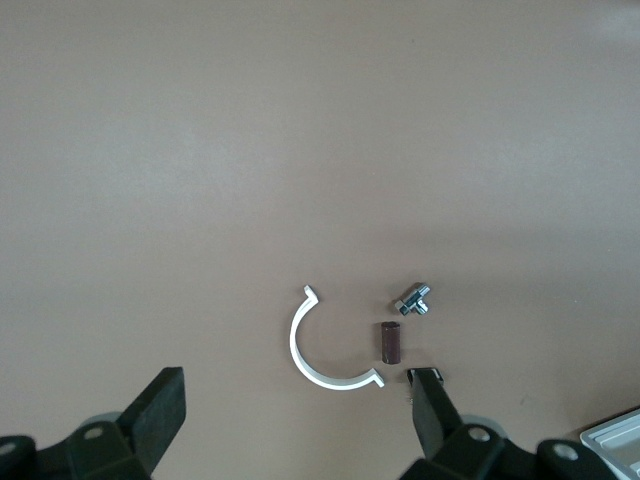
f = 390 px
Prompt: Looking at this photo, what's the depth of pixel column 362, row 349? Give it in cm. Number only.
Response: 63.0

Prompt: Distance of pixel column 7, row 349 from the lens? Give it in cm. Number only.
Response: 61.6

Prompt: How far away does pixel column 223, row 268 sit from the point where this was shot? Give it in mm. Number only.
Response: 608

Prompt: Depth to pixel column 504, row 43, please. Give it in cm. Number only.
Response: 57.5

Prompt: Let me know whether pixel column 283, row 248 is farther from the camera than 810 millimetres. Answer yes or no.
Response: No.

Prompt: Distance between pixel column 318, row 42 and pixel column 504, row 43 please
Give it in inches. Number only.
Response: 11.0

